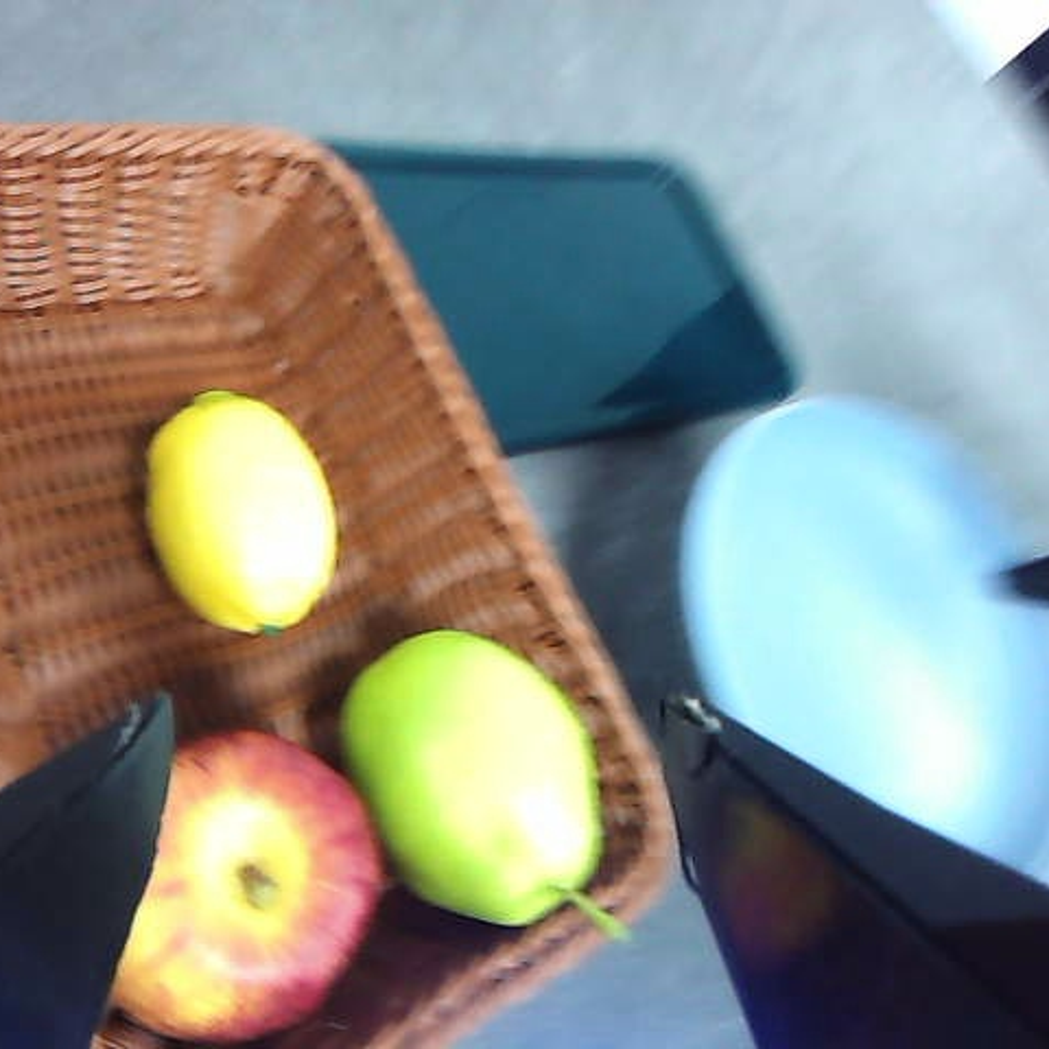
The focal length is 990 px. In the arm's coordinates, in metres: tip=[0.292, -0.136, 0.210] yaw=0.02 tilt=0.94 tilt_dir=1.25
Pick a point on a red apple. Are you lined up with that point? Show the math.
Red apple: pixel (252, 886)
Spot straight below the gripper: (140, 919)
Gap right in the picture: about 0.014 m
Gap up in the picture: about 0.000 m
Picture right, in the arm's axes = (cos(yaw), sin(yaw)) = (cos(0.02), sin(0.02)) = (1.000, 0.020)
Picture up, in the arm's axes = (-sin(yaw), cos(yaw)) = (-0.020, 1.000)
Move = gap right * picture right + gap up * picture up = 0.014 * (1.000, 0.020) + 0.000 * (-0.020, 1.000) = (0.014, 0.000) m
Goal = tip + move = (0.292, -0.136) + (0.014, 0.000) = (0.306, -0.136) m
Distance to move = sqrt(0.014^2 + 0.000^2) = 0.014 m
Lined up (within 0.02 m)? 0.014 < 0.02, so yes
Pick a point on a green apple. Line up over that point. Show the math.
Green apple: pixel (475, 770)
Spot straight below the gripper: (140, 919)
Gap right in the picture: about 0.073 m
Gap up in the picture: about 0.033 m
Picture right, in the arm's axes = (cos(yaw), sin(yaw)) = (cos(0.02), sin(0.02)) = (1.000, 0.020)
Picture up, in the arm's axes = (-sin(yaw), cos(yaw)) = (-0.020, 1.000)
Move = gap right * picture right + gap up * picture up = 0.073 * (1.000, 0.020) + 0.033 * (-0.020, 1.000) = (0.072, 0.034) m
Goal = tip + move = (0.292, -0.136) + (0.072, 0.034) = (0.364, -0.102) m
Distance to move = sqrt(0.072^2 + 0.034^2) = 0.080 m
Lined up already (within 0.02 m)? 0.080 >= 0.02, so no
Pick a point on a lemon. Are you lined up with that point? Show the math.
Lemon: pixel (241, 514)
Spot straight below the gripper: (140, 919)
Gap right in the picture: about 0.004 m
Gap up in the picture: about 0.105 m
Picture right, in the arm's axes = (cos(yaw), sin(yaw)) = (cos(0.02), sin(0.02)) = (1.000, 0.020)
Picture up, in the arm's axes = (-sin(yaw), cos(yaw)) = (-0.020, 1.000)
Move = gap right * picture right + gap up * picture up = 0.004 * (1.000, 0.020) + 0.105 * (-0.020, 1.000) = (0.002, 0.105) m
Goal = tip + move = (0.292, -0.136) + (0.002, 0.105) = (0.294, -0.031) m
Distance to move = sqrt(0.002^2 + 0.105^2) = 0.105 m
Lined up (within 0.02 m)? 0.105 >= 0.02, so no
